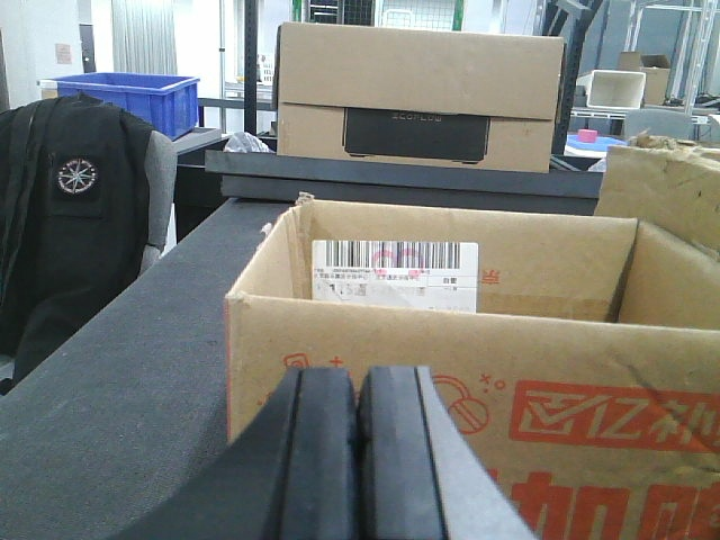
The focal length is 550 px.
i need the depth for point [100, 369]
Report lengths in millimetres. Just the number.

435

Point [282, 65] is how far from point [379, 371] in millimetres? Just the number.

903

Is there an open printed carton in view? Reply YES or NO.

YES.

